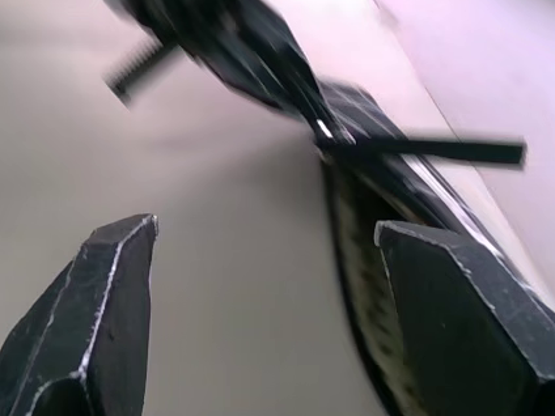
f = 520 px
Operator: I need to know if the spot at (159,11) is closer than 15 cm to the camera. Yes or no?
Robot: No
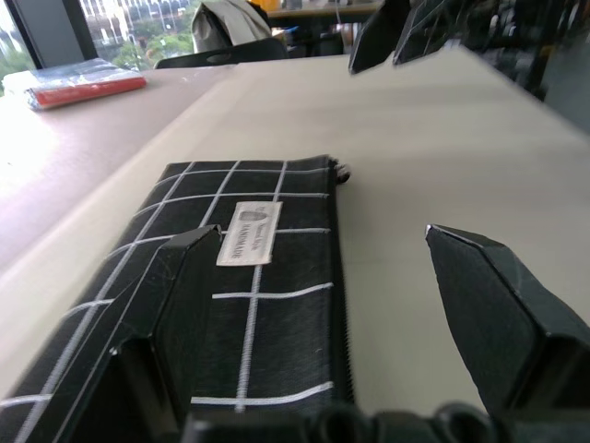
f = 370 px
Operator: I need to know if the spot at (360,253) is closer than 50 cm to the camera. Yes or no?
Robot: Yes
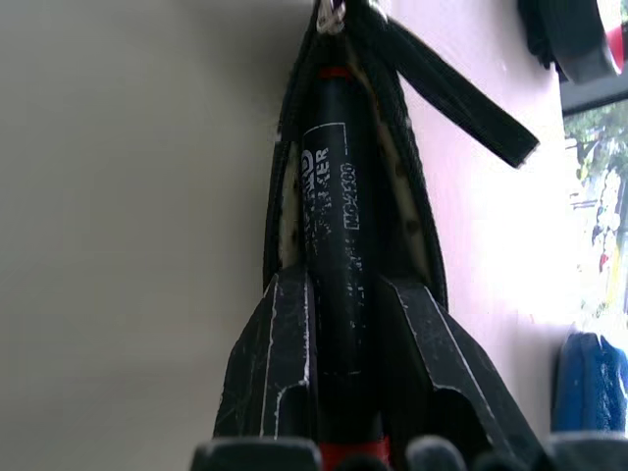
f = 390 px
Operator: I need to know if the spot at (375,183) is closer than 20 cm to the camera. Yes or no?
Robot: Yes
